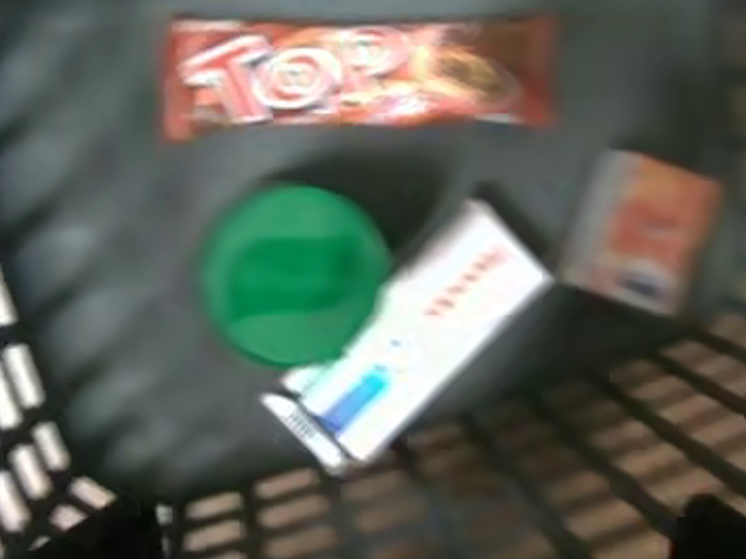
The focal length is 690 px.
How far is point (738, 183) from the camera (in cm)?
36.2
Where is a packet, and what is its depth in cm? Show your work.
Location: (255, 72)
Edges: (164, 79), (549, 77)
Span in pixels = sqrt((549 - 164)^2 + (79 - 77)^2) = 385 px
Real span: about 17.7 cm
Distance = focal length * real span / span in pixels = 690 * 17.7 / 385 = 31.7 cm
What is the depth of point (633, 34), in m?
0.348
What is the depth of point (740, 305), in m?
0.366
